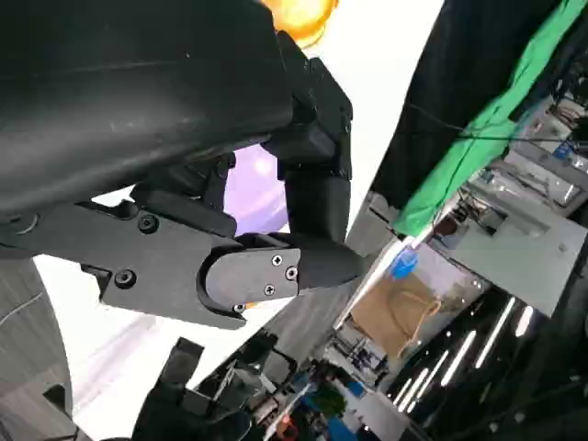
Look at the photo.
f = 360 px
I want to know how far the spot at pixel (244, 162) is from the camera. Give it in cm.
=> about 34.3 cm
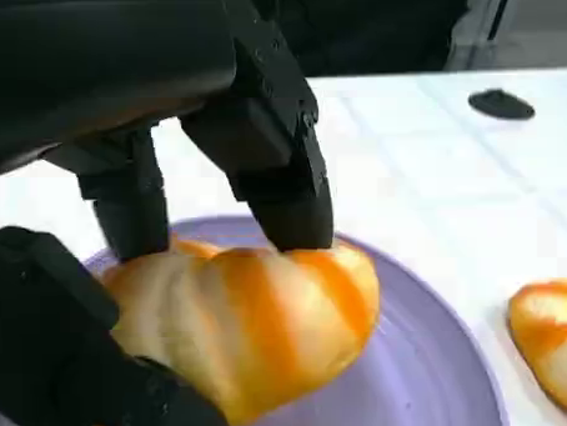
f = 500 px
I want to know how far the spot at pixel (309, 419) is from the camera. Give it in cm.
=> about 20.7 cm
